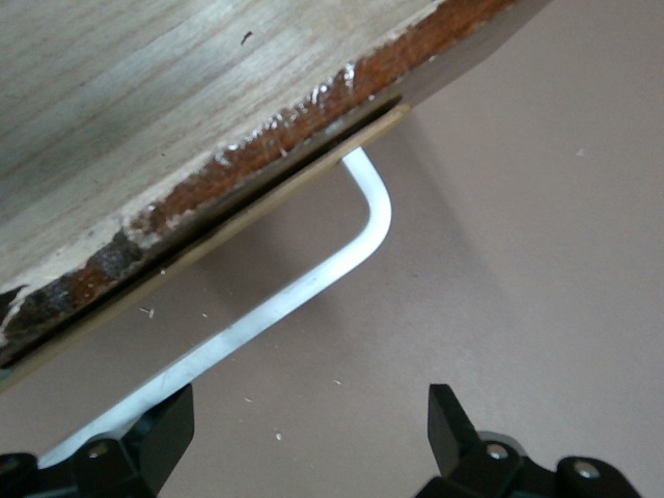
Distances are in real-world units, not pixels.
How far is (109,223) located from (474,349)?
0.257m

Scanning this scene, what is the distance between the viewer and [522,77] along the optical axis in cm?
28.6

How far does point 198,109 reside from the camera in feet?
0.590

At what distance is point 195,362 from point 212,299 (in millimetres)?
150

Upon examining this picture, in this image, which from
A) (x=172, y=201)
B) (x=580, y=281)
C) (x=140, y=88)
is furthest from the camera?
(x=580, y=281)

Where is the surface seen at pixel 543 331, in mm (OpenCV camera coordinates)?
(151, 57, 290)

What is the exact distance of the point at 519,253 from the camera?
0.288 metres

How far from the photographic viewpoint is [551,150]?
28.9cm

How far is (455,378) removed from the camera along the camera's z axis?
0.936 feet

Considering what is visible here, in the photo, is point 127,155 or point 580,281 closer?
point 127,155

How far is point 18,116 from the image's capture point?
0.177 meters

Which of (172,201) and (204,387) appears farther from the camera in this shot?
(204,387)

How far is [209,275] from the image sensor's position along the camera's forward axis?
27.1 centimetres

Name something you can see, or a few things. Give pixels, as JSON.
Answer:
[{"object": "handle", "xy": [342, 260]}]

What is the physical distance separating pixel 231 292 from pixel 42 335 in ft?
0.559

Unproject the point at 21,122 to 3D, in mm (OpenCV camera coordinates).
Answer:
(-140, -58, 178)

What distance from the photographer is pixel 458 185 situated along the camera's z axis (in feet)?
0.931
